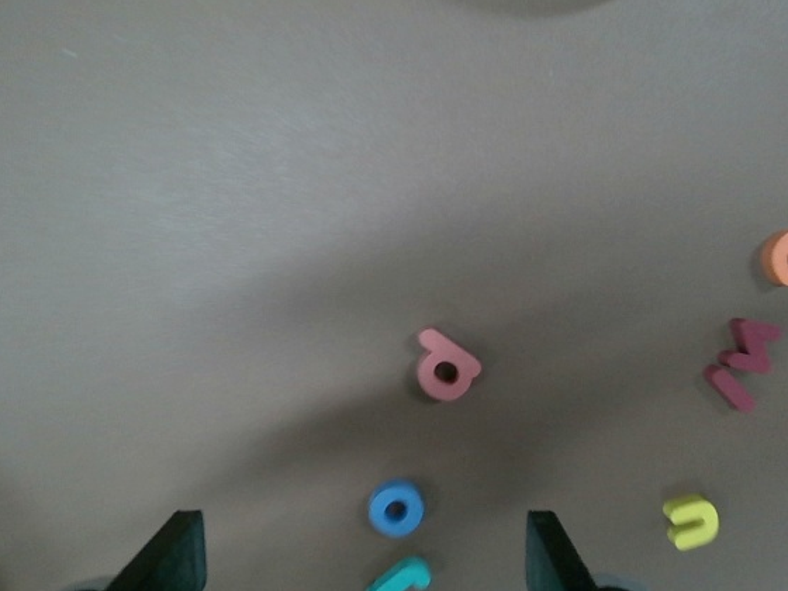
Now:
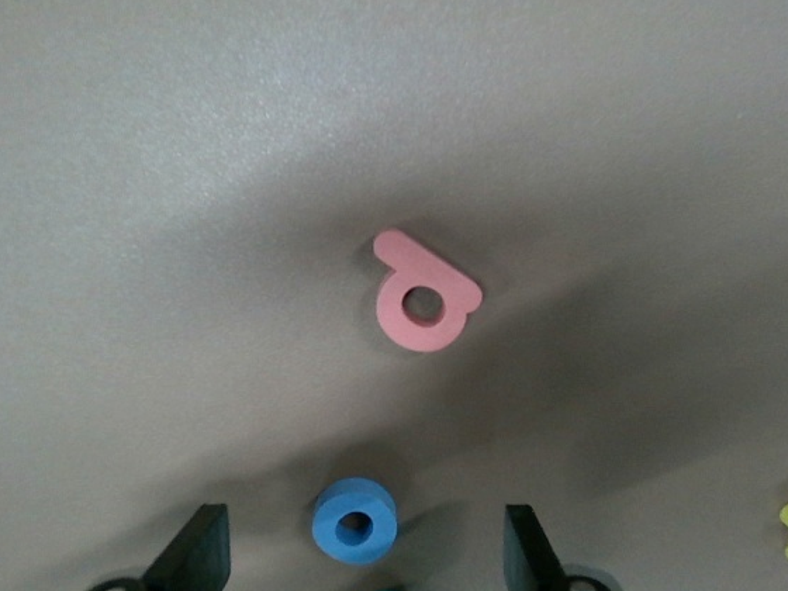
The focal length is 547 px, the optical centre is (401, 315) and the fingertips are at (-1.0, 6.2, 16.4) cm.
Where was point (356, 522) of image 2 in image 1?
[397, 508]
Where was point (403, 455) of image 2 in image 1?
[429, 466]
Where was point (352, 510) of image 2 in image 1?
[395, 499]
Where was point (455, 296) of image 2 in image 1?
[465, 367]
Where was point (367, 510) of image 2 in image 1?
[405, 500]
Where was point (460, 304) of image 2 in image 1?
[468, 372]
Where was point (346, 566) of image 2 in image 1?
[388, 538]
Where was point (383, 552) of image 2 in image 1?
[413, 529]
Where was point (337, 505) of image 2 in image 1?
[386, 496]
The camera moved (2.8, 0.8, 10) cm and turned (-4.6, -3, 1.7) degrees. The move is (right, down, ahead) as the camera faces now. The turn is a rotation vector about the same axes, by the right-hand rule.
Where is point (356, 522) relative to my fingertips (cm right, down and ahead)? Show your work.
In image 1: (397, 508)
Lens distortion: small
Without the rotation = (397, 508) rotated by (4.6, 3, -1.7) degrees = (430, 460)
Disparity in x = 430 - 356 = 74 px
Pixels from centre = 430 - 401 = 29 px
Depth = (focal length * move right - pixels from centre * move ahead) / disparity = (547 * 2.8 - 29 * 10) / 74 = (1531.6 - 290) / 74 = 1241.6 / 74 = 16.8 cm
Right of the camera = (x - centre x) * depth / focal length = (356 - 401) * 16.8 / 547 = -1.4 cm
Down from the camera = (y - centre y) * depth / focal length = (522 - 315) * 16.8 / 547 = 6.4 cm
Offset = (right, down, depth) - fingertips = (-1.4, 6.4, 16.8) - (-1.0, 6.2, 16.4) = (-0.4, 0.2, 0.4) cm
Between the fingers? yes
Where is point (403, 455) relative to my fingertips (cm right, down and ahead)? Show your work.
In image 1: (429, 466)
Lens distortion: small
Without the rotation = (429, 466) rotated by (4.6, 3, -1.7) degrees = (461, 419)
Disparity in x = 461 - 403 = 58 px
Pixels from centre = 461 - 401 = 60 px
Depth = (focal length * move right - pixels from centre * move ahead) / disparity = (547 * 2.8 - 60 * 10) / 58 = (1531.6 - 600) / 58 = 931.6 / 58 = 16.1 cm
Right of the camera = (x - centre x) * depth / focal length = (403 - 401) * 16.1 / 547 = 0.1 cm
Down from the camera = (y - centre y) * depth / focal length = (455 - 315) * 16.1 / 547 = 4.1 cm
Offset = (right, down, depth) - fingertips = (0.1, 4.1, 16.1) - (-1.0, 6.2, 16.4) = (1.1, -2.1, -0.3) cm
Between the fingers? no
